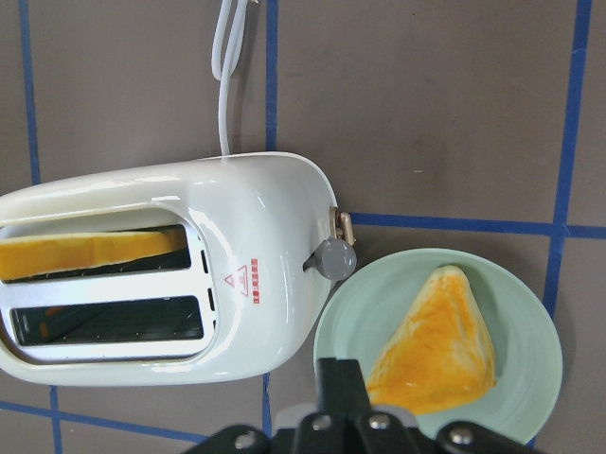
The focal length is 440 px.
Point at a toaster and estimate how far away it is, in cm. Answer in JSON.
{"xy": [220, 309], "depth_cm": 24.3}
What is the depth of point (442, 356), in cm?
33.4
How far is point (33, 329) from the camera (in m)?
0.29
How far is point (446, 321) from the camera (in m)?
0.34
